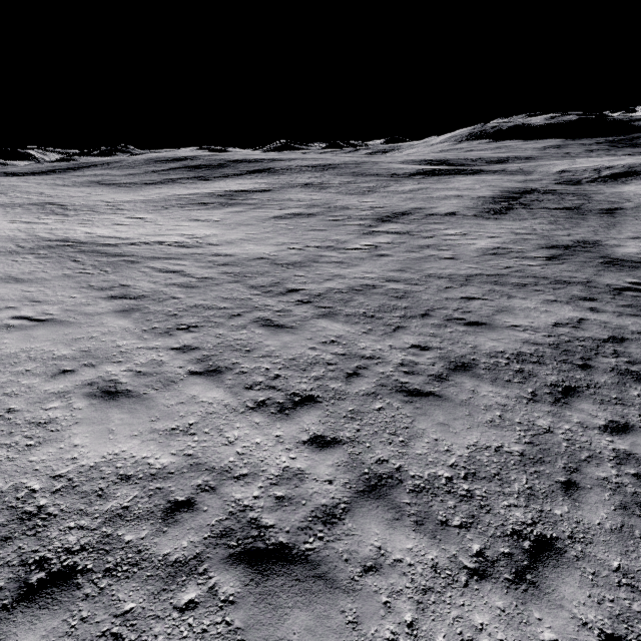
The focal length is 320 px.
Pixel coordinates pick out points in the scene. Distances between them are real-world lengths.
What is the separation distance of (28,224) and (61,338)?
1795cm

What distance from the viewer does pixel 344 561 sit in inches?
155

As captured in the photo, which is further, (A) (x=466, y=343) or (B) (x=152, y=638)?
(A) (x=466, y=343)

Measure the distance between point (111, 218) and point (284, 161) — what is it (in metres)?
52.0

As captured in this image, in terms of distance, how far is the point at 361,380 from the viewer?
7129 mm

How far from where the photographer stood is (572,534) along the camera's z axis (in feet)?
14.6

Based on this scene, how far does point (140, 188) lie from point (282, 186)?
65.4 ft

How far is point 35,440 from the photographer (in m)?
4.91

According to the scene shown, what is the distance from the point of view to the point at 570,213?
2398 cm

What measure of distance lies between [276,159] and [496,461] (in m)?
76.9

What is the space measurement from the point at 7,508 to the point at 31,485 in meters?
0.32

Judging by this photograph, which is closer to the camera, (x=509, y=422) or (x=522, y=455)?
(x=522, y=455)

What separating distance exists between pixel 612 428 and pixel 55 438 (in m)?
9.86

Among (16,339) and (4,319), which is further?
(4,319)

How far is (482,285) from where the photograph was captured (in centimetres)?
1241

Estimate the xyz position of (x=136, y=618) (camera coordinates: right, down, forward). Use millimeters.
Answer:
(-1879, 3047, 3277)

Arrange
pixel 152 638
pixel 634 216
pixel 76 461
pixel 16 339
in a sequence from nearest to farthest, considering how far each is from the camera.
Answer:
pixel 152 638
pixel 76 461
pixel 16 339
pixel 634 216

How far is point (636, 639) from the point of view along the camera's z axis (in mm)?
3521

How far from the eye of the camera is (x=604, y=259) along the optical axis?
15086 millimetres

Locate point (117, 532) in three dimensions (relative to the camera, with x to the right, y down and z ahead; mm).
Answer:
(-2493, 2604, 3939)

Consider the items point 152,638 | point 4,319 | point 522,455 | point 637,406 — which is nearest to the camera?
point 152,638

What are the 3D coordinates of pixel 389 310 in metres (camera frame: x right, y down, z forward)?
(2.20, -0.31, 10.29)

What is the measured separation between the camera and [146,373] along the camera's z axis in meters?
6.73
